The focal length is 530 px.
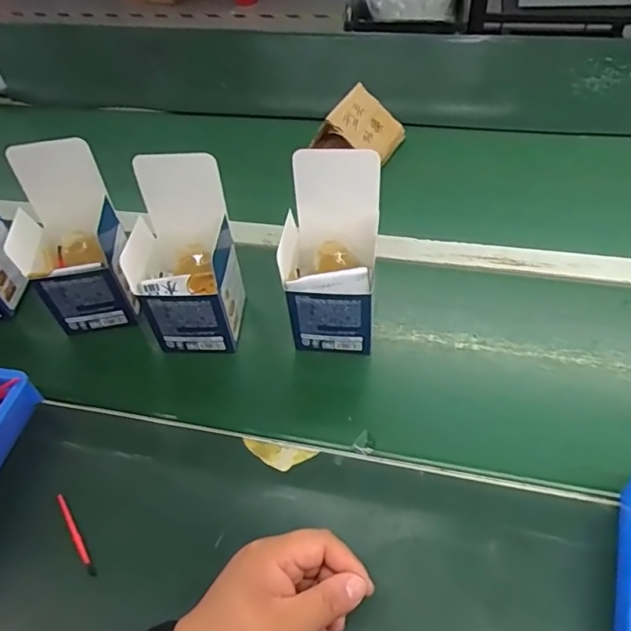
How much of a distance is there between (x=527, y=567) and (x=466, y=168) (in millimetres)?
578

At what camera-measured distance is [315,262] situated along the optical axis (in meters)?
0.519

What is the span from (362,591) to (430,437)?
0.769ft

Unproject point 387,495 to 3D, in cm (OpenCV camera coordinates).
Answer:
(6.2, 15.4, 44.9)

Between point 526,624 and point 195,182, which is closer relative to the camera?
point 526,624

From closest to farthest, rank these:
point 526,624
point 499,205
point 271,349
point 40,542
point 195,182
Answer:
point 526,624, point 40,542, point 195,182, point 271,349, point 499,205

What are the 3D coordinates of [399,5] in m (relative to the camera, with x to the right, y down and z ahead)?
(0.388, -1.433, 2.430)

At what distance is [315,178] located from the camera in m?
0.492

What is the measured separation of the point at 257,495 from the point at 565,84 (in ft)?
2.716

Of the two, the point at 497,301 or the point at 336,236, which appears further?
the point at 497,301

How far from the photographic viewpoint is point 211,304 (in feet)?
1.662

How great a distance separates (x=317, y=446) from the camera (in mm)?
490

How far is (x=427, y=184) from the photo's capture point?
0.783 metres

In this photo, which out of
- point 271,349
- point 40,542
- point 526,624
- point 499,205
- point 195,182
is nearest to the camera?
point 526,624

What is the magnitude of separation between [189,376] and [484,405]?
31.8 cm

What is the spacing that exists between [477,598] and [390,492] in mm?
101

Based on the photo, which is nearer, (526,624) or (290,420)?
(526,624)

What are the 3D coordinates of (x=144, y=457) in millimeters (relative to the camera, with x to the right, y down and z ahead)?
(-154, 128, 472)

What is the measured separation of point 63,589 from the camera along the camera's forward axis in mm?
409

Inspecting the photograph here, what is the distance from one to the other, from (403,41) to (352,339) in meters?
0.729

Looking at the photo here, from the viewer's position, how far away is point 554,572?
40.0cm

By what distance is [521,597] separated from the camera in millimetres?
391

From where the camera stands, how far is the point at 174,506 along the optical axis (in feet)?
1.464
